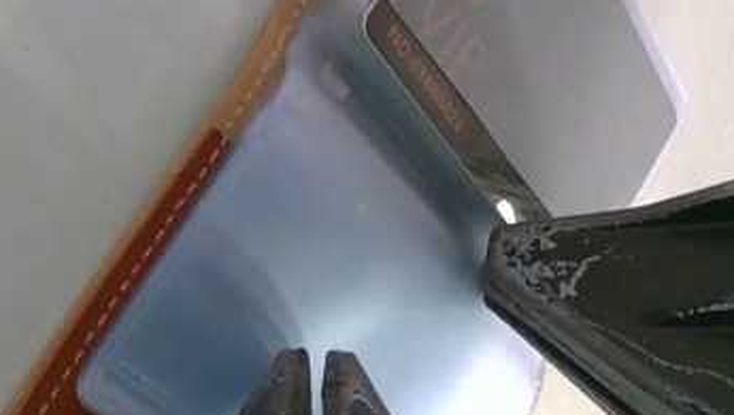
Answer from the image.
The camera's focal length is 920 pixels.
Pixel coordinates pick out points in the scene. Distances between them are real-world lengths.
line length point (298, 120) to point (130, 354) ... 4.6cm
est. distance point (328, 118) to point (594, 45) ... 7.0cm
estimated depth of point (328, 118) ... 15.4cm
camera depth of point (49, 152) ... 12.6cm
viewer distance to point (358, 141) ... 15.9cm
line length point (49, 152) to point (439, 130) ... 6.9cm
point (439, 130) depth (from camera) ... 16.4cm
sensor-to-point (594, 45) distance ... 19.4cm
